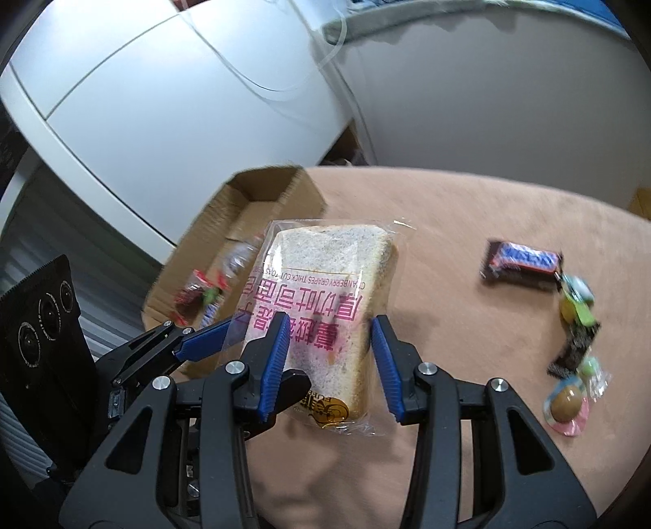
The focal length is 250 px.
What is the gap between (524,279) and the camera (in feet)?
0.505

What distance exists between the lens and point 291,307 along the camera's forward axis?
0.130 meters

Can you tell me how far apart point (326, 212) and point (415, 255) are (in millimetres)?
129

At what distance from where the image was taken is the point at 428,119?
0.582m

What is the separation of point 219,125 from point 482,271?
47.5 cm

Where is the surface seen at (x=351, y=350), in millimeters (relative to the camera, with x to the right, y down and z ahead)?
(11, 42, 109)

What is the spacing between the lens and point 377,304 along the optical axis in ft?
0.385

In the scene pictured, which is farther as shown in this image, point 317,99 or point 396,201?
point 317,99

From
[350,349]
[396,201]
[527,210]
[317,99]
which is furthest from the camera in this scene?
[317,99]

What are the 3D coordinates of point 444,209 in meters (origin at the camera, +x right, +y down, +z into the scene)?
(0.119, -0.051, 0.233)

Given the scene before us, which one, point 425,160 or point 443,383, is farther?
point 425,160

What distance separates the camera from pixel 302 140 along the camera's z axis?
572 millimetres

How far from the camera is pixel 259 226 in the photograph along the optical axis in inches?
13.68

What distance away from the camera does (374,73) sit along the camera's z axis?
0.532 m

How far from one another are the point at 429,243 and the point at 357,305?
140 millimetres

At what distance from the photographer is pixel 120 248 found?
391mm

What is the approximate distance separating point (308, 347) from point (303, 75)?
643 mm

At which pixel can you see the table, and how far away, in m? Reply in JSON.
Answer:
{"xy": [468, 212], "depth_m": 0.219}
